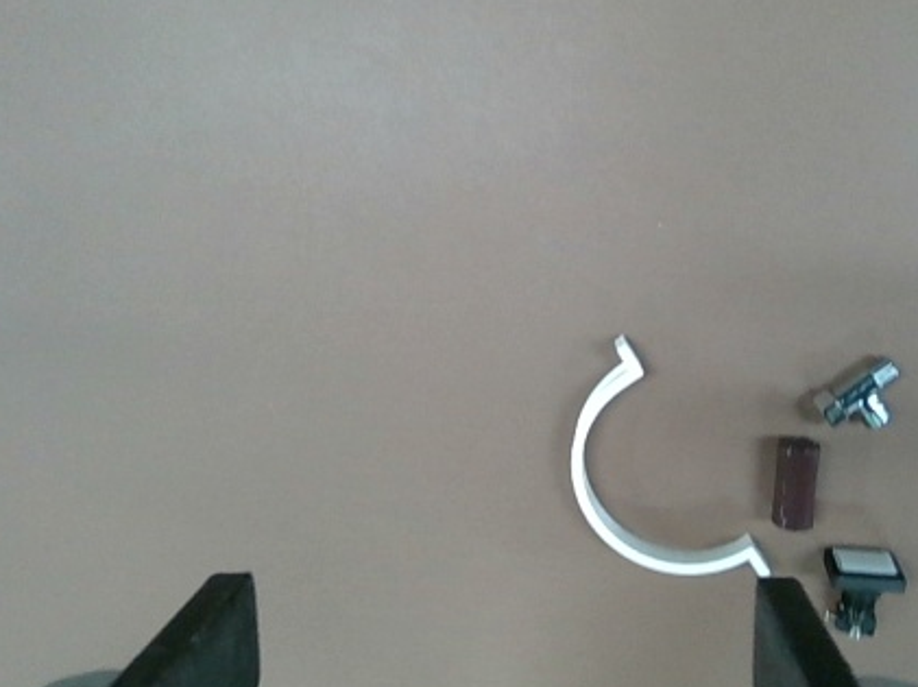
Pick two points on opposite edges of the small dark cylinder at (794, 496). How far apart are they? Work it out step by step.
Physical size ≈ 6.5 cm
Opposite edges: (791, 529), (800, 438)
Apparent size = √((800 − 791)² + (529 − 438)²) = 91 px
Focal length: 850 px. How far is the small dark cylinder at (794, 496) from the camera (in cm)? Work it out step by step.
Distance from the camera = focal length × physical size / apparent size = 850 × 6.5 / 91 = 60.7 cm
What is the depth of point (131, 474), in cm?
65.1
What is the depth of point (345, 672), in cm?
66.5
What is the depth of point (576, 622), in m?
0.64
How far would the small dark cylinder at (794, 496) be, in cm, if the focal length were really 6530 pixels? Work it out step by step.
Distance from the camera = focal length × physical size / apparent size = 6530 × 6.5 / 91 = 466.4 cm
